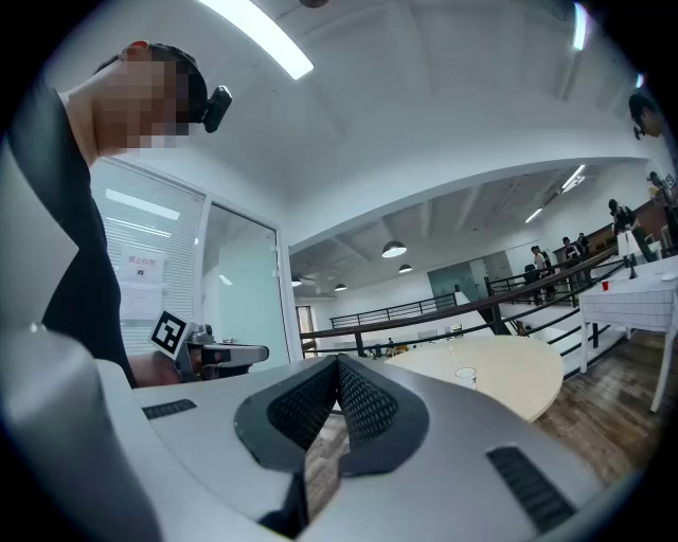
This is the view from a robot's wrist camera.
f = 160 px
Is the distance from the camera to the cup at pixel column 465, row 376 smaller than the distance from the camera to the point at column 368, row 127? Answer yes or no.

Yes.

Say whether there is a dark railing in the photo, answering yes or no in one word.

Yes

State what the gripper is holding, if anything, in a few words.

Nothing, it is empty.

Give the depth of the point at column 267, row 244 relative to the camera. No need to be exact.

6 ft.

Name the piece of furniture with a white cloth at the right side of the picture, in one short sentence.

It is a table covered with a white cloth.

Work out how much farther the point at column 480, row 238 lies from the camera than the point at column 228, row 331 does. No need to be exact.

14 ft.

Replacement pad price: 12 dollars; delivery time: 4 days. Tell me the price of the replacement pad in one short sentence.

The replacement pad costs 12 dollars.

Judge whether the point at column 440, row 205 lies more than 20 ft away from the camera. Answer yes or no.

No.

